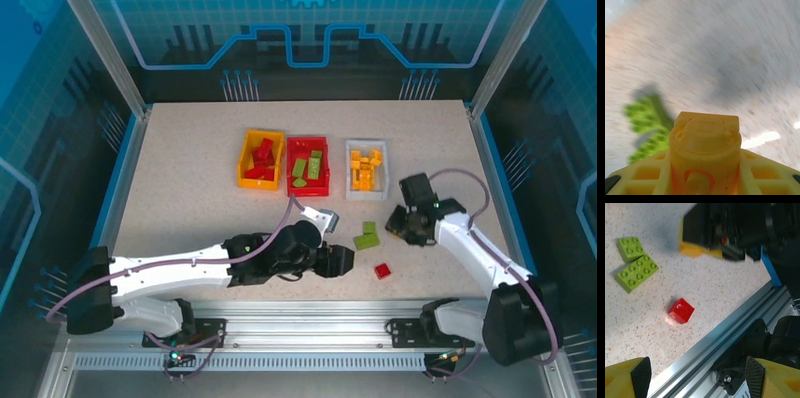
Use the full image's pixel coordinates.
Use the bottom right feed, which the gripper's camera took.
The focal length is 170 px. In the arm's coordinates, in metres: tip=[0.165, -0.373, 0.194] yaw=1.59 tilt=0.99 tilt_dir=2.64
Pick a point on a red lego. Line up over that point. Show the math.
Red lego: at (681, 310)
Spot straight below the gripper: (618, 364)
Error right in the image ≈ 0.082 m
Error up in the image ≈ 0.085 m
Image right, in the arm's axes = (cos(yaw), sin(yaw)) = (cos(1.59), sin(1.59)) = (-0.019, 1.000)
Image up, in the arm's axes = (-sin(yaw), cos(yaw)) = (-1.000, -0.019)
Move = error right × image right + error up × image up = 0.082 × (-0.019, 1.000) + 0.085 × (-1.000, -0.019) = (-0.087, 0.080) m
Target = tip + move = (0.165, -0.373) + (-0.087, 0.080) = (0.078, -0.293) m
Distance to move = √((-0.087)² + 0.080²) = 0.118 m
Lined up to begin with (within 0.02 m)? 0.118 ≥ 0.02, so no
